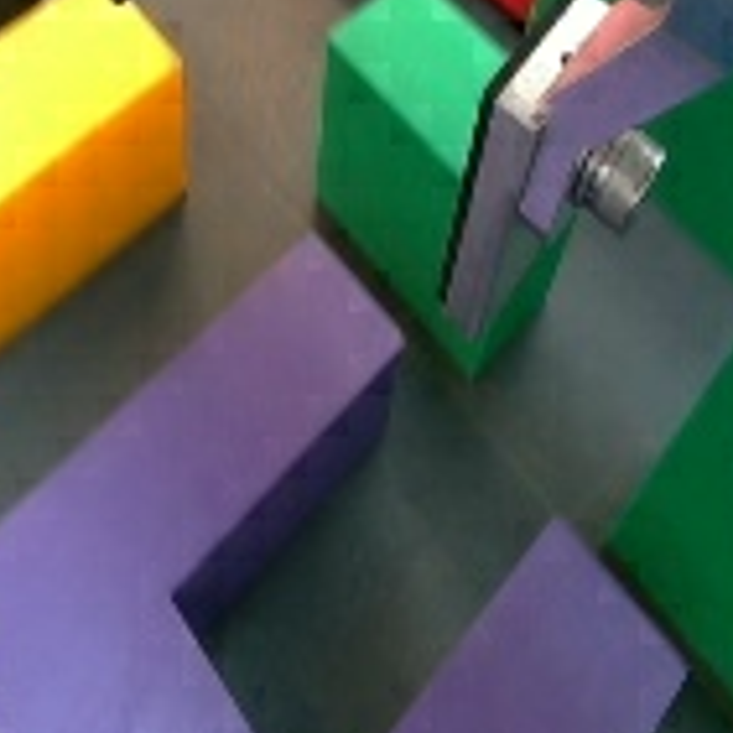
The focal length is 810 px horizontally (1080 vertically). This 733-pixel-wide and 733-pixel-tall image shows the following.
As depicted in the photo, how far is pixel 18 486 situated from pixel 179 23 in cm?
12.7

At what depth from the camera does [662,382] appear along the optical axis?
0.721ft

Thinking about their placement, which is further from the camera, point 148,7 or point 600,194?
point 148,7

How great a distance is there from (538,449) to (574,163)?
0.10m

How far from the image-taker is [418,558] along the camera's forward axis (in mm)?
192

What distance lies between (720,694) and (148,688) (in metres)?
0.12

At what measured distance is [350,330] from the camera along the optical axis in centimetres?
17.9

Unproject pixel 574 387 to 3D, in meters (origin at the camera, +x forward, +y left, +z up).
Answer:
(0.216, -0.052, -0.003)

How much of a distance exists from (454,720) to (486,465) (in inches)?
2.47

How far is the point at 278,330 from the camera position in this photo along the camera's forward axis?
17.7 cm

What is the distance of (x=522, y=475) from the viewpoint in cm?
20.4

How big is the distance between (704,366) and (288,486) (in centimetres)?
11.7

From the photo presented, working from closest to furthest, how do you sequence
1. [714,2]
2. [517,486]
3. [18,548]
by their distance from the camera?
[714,2], [18,548], [517,486]

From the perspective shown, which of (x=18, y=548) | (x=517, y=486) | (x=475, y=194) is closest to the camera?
(x=475, y=194)

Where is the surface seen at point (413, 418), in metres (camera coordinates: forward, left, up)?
(0.207, -0.011, -0.009)

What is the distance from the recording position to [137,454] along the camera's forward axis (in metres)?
0.16

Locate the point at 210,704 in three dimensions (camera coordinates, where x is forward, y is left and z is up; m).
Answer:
(0.145, 0.028, -0.045)

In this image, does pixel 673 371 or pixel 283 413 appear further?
pixel 673 371

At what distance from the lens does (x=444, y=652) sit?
185mm

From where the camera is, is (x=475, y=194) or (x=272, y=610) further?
(x=272, y=610)

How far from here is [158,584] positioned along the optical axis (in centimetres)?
15.1

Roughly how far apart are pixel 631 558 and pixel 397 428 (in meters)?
0.06

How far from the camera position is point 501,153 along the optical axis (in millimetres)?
117
